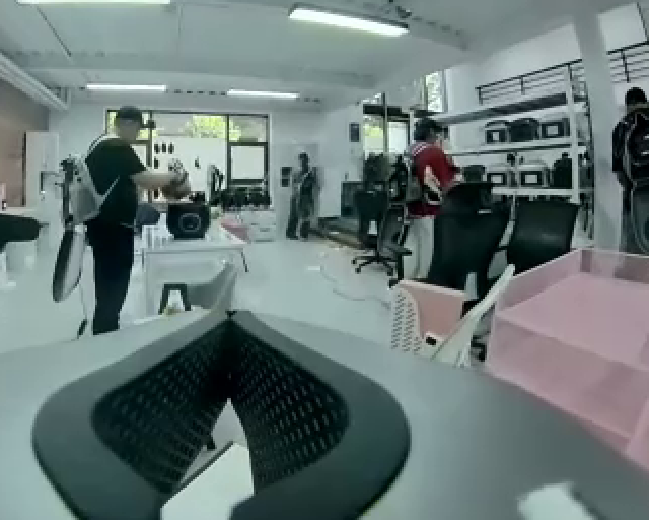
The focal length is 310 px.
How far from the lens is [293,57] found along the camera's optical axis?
369.3cm

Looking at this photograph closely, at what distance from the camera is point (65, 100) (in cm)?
321.7

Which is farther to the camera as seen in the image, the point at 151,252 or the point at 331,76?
the point at 331,76

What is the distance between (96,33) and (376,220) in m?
4.03

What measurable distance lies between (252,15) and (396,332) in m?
3.09

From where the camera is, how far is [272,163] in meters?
4.92

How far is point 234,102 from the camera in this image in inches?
171.27

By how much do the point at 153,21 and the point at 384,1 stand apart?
2.47 m

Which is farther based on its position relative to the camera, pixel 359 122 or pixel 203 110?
pixel 359 122

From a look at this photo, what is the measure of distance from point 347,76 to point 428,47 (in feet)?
4.70

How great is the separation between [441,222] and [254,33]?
9.685 ft

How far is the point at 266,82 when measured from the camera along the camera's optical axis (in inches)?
161.79

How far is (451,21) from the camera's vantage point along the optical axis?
2.80m

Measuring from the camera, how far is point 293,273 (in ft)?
12.58

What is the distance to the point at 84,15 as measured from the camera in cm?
174.7

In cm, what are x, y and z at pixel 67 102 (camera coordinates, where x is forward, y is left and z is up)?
(324.9, 399.8, 228.2)

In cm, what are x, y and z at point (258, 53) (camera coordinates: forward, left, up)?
(343.2, 77.7, 274.1)

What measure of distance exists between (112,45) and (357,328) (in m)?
4.18

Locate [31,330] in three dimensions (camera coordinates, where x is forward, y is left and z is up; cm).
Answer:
(172.9, 210.9, -71.7)

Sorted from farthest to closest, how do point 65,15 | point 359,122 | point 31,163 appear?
1. point 359,122
2. point 31,163
3. point 65,15

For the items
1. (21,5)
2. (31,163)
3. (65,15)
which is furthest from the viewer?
(31,163)

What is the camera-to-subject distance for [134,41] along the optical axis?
2.54m

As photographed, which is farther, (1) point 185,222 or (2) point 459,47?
(2) point 459,47
